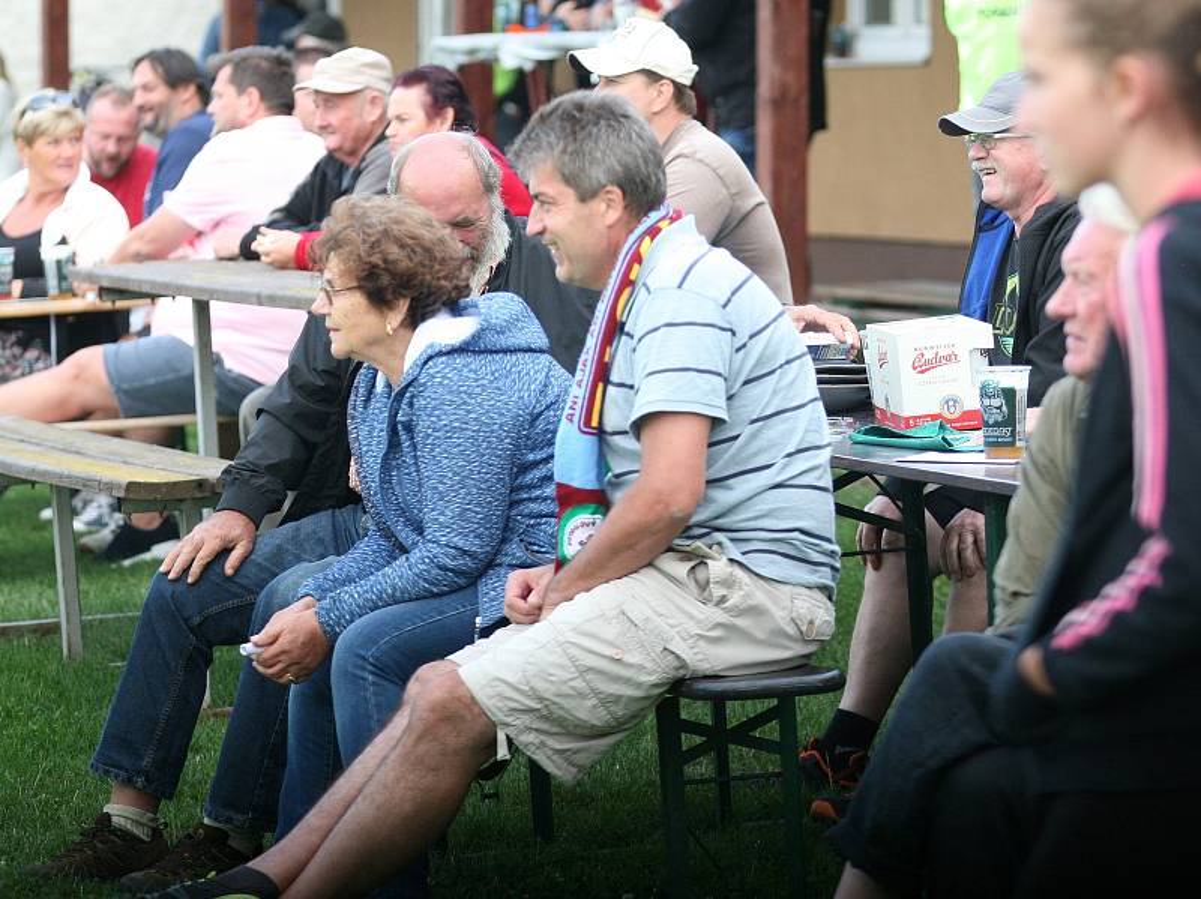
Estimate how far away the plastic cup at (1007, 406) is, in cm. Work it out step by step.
Endpoints: (1005, 365), (1000, 459)
Actual span ≈ 16.2 cm
Span in pixels = √((1005 - 1000)² + (459 - 365)²) = 94 px
Focal length ≈ 4090 px
Distance = focal length × actual span / span in pixels = 4090 × 16.2 / 94 = 704.9 cm
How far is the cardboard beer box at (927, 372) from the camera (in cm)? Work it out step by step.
Endpoints: (863, 347), (992, 347)
Actual span ≈ 24.0 cm
Span in pixels = 992 - 863 = 129 px
Distance = focal length × actual span / span in pixels = 4090 × 24.0 / 129 = 760.9 cm
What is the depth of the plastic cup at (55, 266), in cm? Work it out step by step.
Endpoints: (58, 243), (57, 297)
Actual span ≈ 19.0 cm
Span in pixels = √((58 - 57)² + (297 - 243)²) = 54 px
Distance = focal length × actual span / span in pixels = 4090 × 19.0 / 54 = 1439.1 cm
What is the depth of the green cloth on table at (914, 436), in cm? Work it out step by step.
Endpoints: (848, 436), (979, 436)
Actual span ≈ 24.0 cm
Span in pixels = 979 - 848 = 131 px
Distance = focal length × actual span / span in pixels = 4090 × 24.0 / 131 = 749.3 cm
